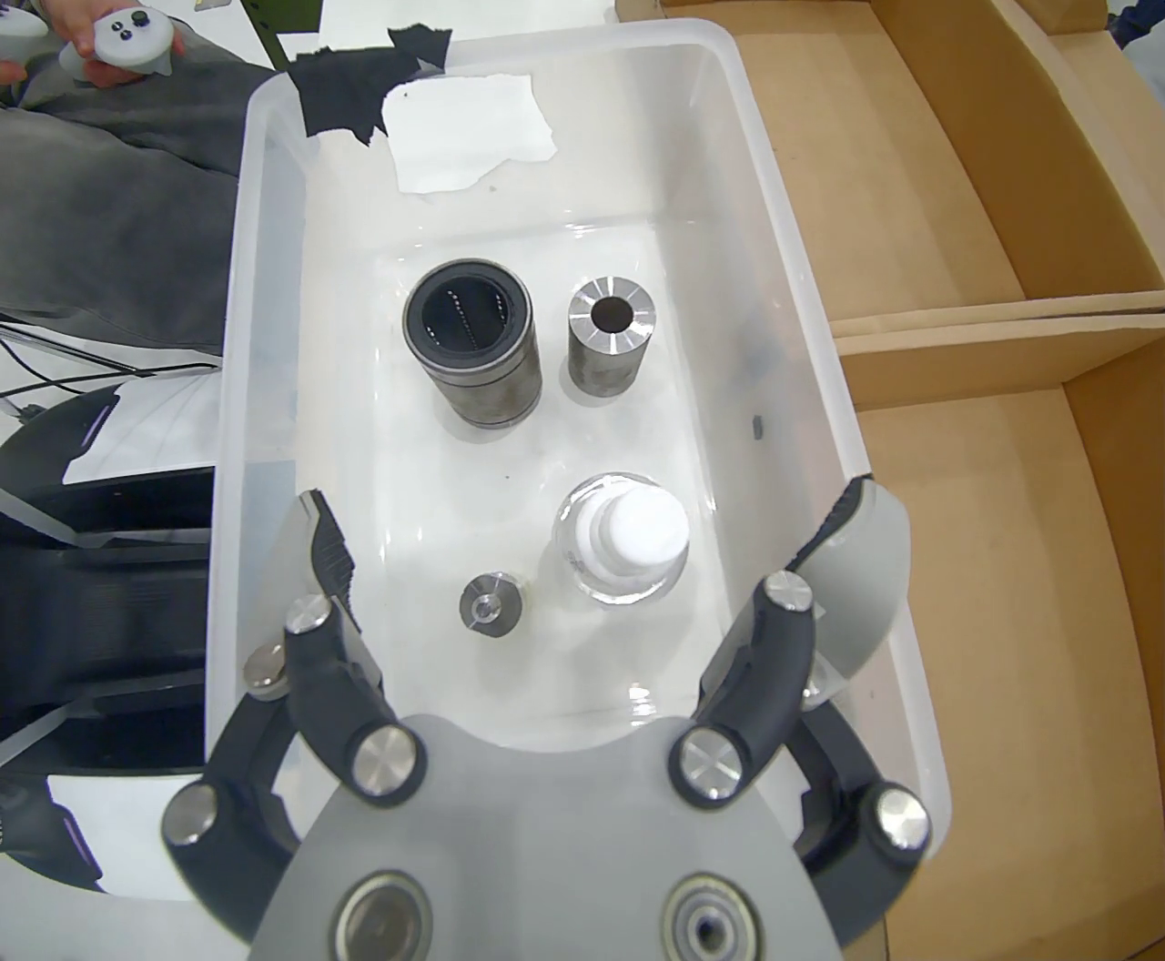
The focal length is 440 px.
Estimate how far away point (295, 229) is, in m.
0.18
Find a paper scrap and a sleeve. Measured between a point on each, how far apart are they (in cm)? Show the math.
Paper scrap: pixel (462, 126), depth ≈ 19.4 cm
Sleeve: pixel (608, 343), depth ≈ 18.8 cm
Gap in the image plane ≈ 12.2 cm
Depth gap = 19.4 - 18.8 = 0.6 cm
Straight-line distance = √(gap in the image plane² + depth gap²) = √(12.2² + 0.6²) = 12.2 cm
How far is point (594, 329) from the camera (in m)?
0.19
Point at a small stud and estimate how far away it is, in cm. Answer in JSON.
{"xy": [492, 604], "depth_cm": 16.6}
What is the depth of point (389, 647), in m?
0.21
